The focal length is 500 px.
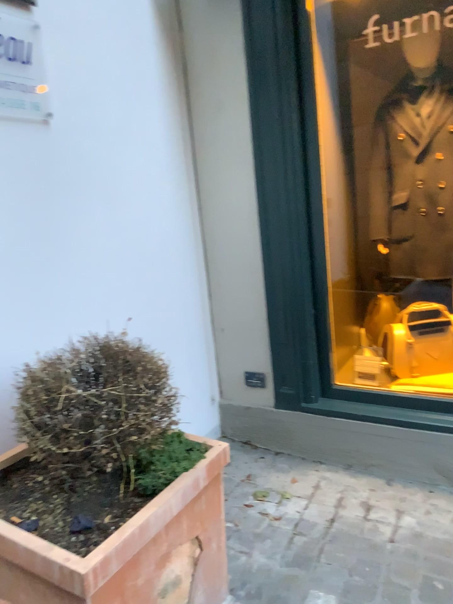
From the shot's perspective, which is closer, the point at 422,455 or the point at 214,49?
the point at 422,455

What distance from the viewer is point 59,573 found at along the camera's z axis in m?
0.97

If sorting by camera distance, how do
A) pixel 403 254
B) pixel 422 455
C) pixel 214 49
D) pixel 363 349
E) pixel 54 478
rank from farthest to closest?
1. pixel 363 349
2. pixel 403 254
3. pixel 214 49
4. pixel 422 455
5. pixel 54 478

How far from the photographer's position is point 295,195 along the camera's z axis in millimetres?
2213

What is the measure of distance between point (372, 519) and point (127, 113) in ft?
6.01

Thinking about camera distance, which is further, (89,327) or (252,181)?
(252,181)

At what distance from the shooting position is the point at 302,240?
88.0 inches

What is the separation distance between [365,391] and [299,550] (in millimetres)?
771

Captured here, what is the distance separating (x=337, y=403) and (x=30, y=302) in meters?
1.40

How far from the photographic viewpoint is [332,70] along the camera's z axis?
140 inches

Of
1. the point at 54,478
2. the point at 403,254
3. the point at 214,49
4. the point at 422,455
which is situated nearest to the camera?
the point at 54,478

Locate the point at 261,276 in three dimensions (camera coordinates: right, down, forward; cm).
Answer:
(17, -9, 233)

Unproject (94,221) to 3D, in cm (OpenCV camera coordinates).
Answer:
(-49, -27, 185)

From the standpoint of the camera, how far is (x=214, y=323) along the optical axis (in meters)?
2.49

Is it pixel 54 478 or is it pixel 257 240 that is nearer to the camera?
pixel 54 478

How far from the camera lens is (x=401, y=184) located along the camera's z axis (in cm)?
244

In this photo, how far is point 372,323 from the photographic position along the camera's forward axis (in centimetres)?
270

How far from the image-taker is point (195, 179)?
2.37 m

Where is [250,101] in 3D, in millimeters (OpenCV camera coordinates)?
(108, -849, 2186)

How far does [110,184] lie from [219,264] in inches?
28.2

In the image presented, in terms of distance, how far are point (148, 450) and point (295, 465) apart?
1165 millimetres

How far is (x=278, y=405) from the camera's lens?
242cm

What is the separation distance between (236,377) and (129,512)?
135cm
